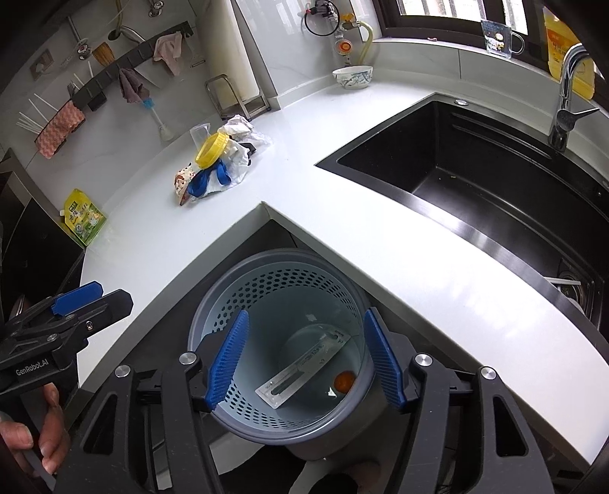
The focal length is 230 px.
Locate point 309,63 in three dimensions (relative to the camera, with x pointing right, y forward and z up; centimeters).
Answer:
(1.2, 52.7, 59.7)

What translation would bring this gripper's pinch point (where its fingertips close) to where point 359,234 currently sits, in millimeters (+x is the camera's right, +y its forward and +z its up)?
(55, 109, 63)

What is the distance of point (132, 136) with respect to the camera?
1.741ft

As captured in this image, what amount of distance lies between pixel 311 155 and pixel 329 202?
0.127 meters

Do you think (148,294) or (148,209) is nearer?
(148,294)

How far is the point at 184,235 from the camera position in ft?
1.102

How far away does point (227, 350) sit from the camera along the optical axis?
0.294 feet

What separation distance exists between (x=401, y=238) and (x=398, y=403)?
0.184m

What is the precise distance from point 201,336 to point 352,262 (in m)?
0.257

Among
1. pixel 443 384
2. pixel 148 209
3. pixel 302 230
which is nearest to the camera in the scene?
pixel 443 384

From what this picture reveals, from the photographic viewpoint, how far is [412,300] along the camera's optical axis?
0.600ft

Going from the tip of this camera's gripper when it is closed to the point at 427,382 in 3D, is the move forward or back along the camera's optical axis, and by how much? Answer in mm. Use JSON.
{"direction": "back", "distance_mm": 66}

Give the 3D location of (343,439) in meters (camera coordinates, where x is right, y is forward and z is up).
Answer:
(0.078, 0.378, -0.376)

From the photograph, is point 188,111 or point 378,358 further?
point 188,111

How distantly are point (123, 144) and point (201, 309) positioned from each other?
660 mm

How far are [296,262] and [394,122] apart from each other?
31.6 cm

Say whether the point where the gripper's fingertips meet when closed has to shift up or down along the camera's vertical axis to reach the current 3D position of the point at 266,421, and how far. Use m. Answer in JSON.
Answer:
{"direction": "down", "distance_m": 0.196}

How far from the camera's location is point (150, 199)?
0.486 meters

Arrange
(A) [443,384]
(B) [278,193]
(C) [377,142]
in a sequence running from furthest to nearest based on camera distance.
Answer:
(C) [377,142], (B) [278,193], (A) [443,384]

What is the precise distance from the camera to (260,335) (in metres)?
0.456

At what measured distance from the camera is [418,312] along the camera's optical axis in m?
0.175

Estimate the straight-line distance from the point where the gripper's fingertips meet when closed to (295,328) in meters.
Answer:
0.405

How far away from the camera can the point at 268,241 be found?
14.72 inches

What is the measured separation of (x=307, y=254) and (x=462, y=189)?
459 millimetres

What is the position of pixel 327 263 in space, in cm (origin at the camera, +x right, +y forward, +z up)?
(2.8, 30.2, -0.5)

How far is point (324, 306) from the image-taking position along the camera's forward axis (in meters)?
0.429

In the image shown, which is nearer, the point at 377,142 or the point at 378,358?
the point at 378,358
